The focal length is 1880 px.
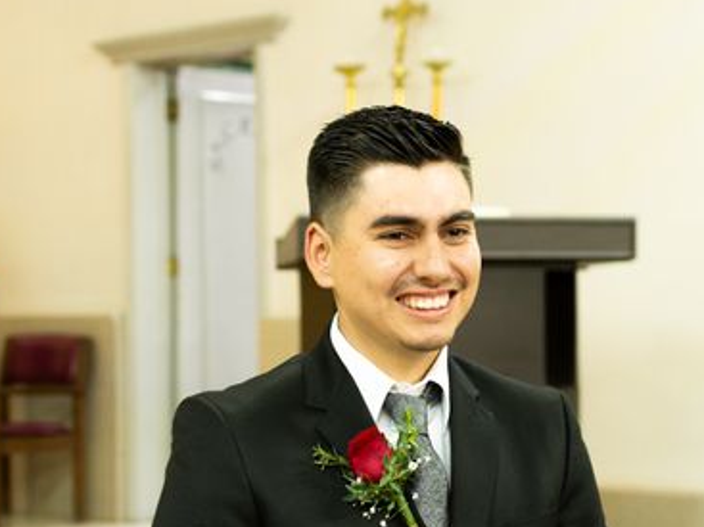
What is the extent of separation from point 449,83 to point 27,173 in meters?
2.84

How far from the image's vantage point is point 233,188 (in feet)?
29.9

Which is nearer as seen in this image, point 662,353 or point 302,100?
point 662,353

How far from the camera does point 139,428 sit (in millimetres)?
8808

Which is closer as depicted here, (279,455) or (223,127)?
(279,455)

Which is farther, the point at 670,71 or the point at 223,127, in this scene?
the point at 223,127

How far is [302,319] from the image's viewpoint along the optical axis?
503 centimetres

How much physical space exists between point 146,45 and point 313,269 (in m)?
6.55

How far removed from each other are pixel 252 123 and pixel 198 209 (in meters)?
0.55

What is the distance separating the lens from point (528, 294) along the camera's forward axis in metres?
5.19

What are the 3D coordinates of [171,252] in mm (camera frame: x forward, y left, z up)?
(8974, 859, 55)

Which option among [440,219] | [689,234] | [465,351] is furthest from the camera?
[689,234]

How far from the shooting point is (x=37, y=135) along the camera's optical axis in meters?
9.20

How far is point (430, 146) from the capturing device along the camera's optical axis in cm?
214

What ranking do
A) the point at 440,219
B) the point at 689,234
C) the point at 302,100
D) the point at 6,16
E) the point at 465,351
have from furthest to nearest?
the point at 6,16
the point at 302,100
the point at 689,234
the point at 465,351
the point at 440,219

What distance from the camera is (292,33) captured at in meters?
7.91

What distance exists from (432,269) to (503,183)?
496 cm

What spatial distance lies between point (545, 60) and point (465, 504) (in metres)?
4.89

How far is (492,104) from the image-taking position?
23.2 feet

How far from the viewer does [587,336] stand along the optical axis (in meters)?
6.77

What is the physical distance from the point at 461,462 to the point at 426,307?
201 mm

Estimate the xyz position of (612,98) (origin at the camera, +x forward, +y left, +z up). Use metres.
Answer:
(6.69, -0.93, 0.59)

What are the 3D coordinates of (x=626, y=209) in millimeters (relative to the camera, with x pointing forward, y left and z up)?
(6632, -968, 190)
